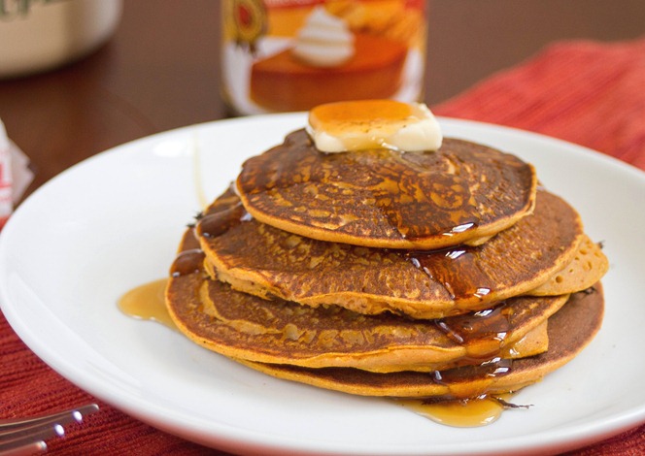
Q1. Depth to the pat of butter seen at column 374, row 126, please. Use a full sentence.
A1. From the lens, the pat of butter seen at column 374, row 126 is about 0.452 m away.

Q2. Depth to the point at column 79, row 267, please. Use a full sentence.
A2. From the lens, the point at column 79, row 267 is about 0.475 m away.

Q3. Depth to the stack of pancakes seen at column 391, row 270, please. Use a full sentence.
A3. From the lens, the stack of pancakes seen at column 391, row 270 is about 0.417 m away.

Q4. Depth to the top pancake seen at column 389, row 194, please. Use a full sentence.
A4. From the lens, the top pancake seen at column 389, row 194 is about 0.429 m away.

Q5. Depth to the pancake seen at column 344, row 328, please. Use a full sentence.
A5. From the lens, the pancake seen at column 344, row 328 is about 0.416 m away.

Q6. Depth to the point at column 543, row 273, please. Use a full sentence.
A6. From the lens, the point at column 543, row 273 is about 0.426 m away.

